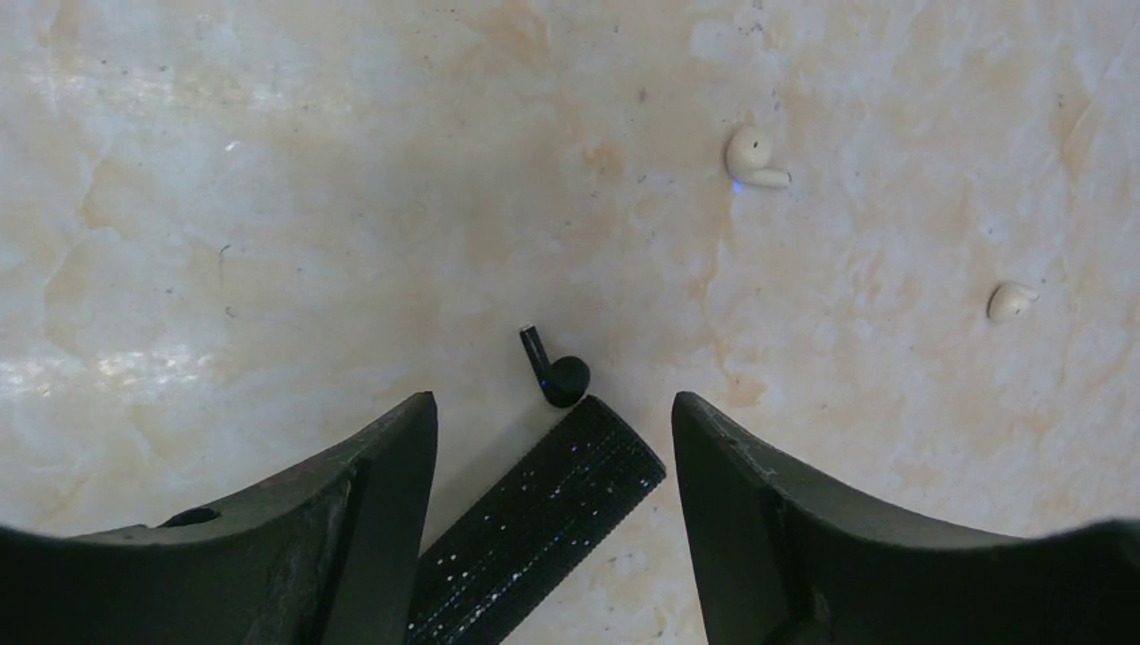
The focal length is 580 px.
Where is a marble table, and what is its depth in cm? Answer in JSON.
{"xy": [269, 203], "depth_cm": 16.2}
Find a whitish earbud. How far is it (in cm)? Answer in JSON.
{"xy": [750, 157], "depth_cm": 20.0}
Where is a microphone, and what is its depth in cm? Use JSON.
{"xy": [538, 524], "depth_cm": 18.5}
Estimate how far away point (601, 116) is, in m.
0.190
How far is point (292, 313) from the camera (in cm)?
17.2
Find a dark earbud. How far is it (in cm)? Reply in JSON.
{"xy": [554, 374], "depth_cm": 20.1}
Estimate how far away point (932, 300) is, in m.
0.269
